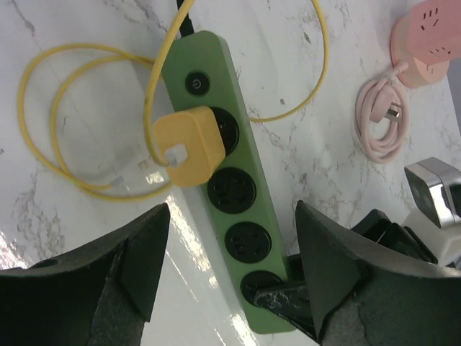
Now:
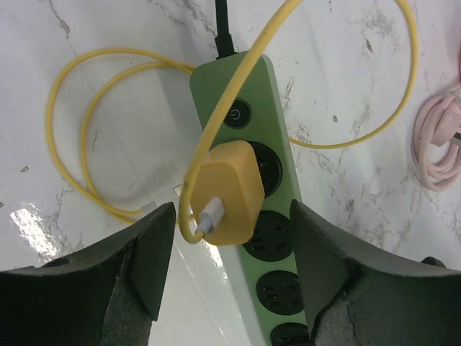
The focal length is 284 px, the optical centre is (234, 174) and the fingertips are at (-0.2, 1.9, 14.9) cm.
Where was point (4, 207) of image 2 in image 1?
out of view
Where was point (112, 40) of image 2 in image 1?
[74, 37]
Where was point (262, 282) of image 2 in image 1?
[230, 234]
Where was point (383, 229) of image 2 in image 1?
[337, 199]
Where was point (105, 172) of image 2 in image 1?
[75, 153]
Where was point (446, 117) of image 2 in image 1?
[380, 97]
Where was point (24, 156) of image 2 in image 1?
out of view
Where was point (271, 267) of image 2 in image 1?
[237, 219]
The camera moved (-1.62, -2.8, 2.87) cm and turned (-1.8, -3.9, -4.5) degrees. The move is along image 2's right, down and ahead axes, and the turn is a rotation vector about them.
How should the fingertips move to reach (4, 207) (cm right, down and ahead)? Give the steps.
Match in image 1: out of view, so can't triangulate
Depth by eye ≈ 15.4 cm
Right of the camera ≈ -12.7 cm
Down from the camera ≈ 1.9 cm
From the fingertips = (right, down, depth) − fingertips = (-12.7, 1.9, 15.4) − (-0.2, 1.9, 14.9) = (-12.5, 0.0, 0.5) cm
Between the fingers? no
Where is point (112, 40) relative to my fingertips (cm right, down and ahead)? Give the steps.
Match in image 1: (74, 37)
Lens distortion: small
Corrected for the turn = (74, 37) rotated by (1.8, 3.9, 4.5) degrees = (107, 19)
Parallax in y = 19 − 40 = -21 px
Pixels from centre = 19 − 174 = -155 px
Depth = (focal length × move down − pixels from centre × move ahead) ÷ parallax = (284 × (-2.8) − (-155) × 2.87) ÷ (-21) = (-795.2 − (-444.85)) ÷ (-21) = -350.35 ÷ (-21) = 16.7 cm
Right of the camera ≈ -7.3 cm
Down from the camera ≈ -8.0 cm
From the fingertips = (right, down, depth) − fingertips = (-7.3, -8.0, 16.7) − (-0.2, 1.9, 14.9) = (-7.1, -9.9, 1.8) cm
Between the fingers? no
